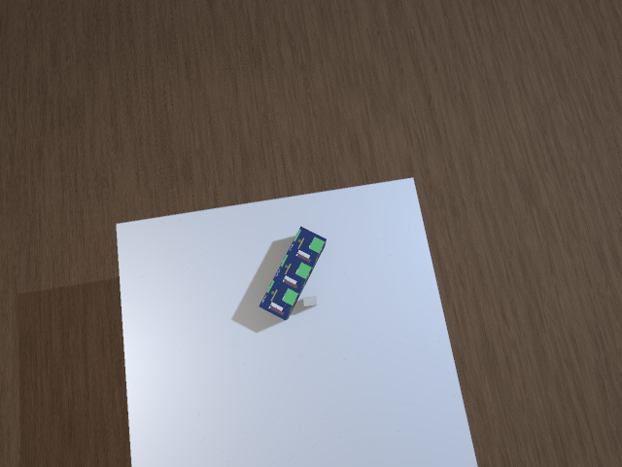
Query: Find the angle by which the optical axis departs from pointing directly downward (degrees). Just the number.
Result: 11
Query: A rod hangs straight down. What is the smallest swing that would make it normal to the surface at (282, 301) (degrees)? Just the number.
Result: 0
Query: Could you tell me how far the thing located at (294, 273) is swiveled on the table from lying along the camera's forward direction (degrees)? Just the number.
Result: 27
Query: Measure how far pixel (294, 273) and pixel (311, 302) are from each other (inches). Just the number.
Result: 3
